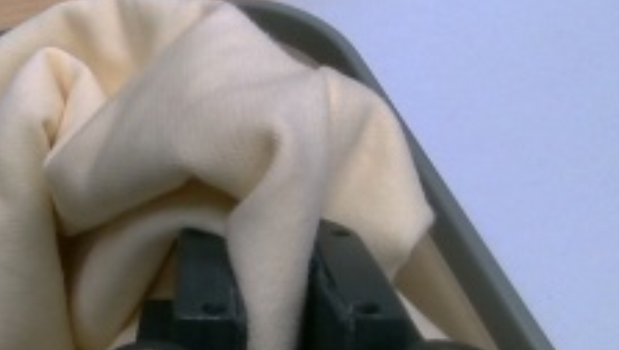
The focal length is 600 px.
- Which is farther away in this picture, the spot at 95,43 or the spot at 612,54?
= spot at 612,54
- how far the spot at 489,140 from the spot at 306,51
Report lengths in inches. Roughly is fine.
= 5
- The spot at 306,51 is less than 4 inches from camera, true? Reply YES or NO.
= NO
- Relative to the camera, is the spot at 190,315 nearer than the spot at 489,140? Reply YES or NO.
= YES
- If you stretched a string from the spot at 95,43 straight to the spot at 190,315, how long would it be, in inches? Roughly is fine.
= 3
